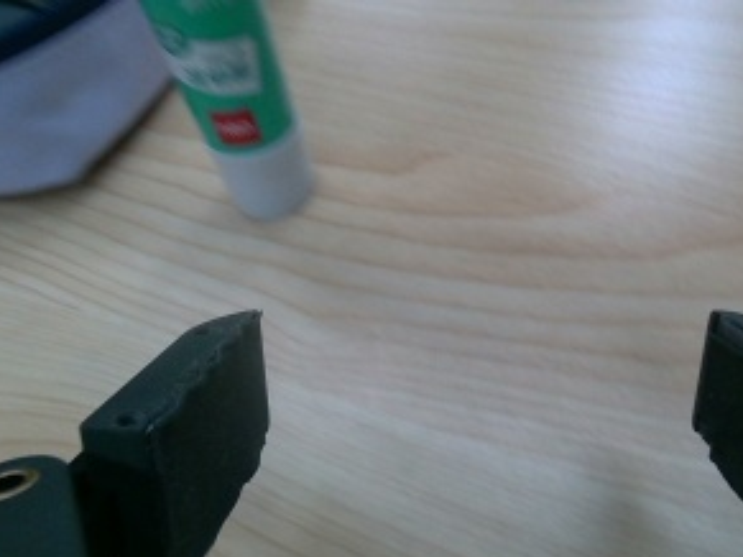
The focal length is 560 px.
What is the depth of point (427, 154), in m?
0.176
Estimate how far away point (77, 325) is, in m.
0.146
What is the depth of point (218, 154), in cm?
14.4
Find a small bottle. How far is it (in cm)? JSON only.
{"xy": [213, 34], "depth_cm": 11.6}
